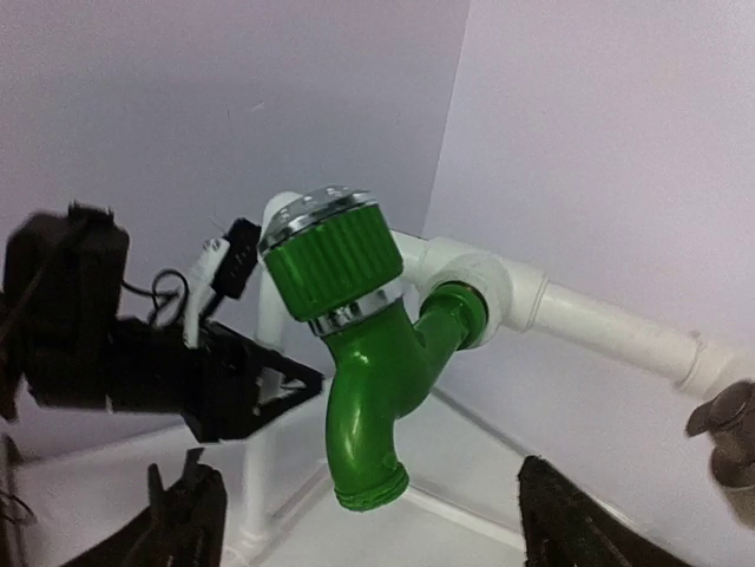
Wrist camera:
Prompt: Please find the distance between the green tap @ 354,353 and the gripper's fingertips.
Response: 2.0 inches

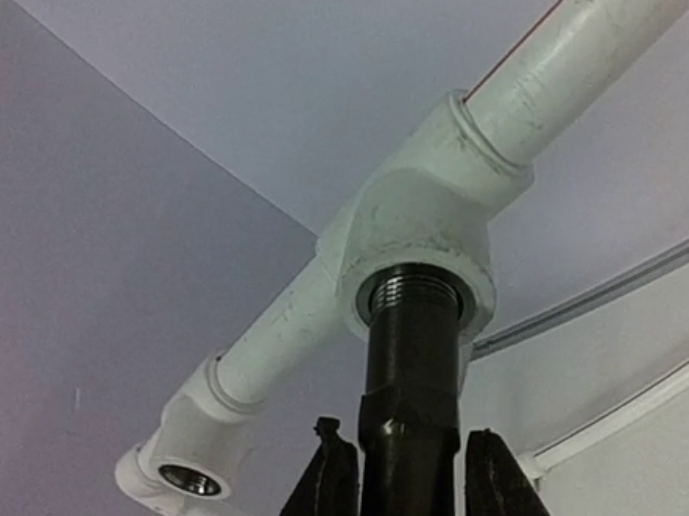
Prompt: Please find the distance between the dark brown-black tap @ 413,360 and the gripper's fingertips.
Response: 0.8 inches

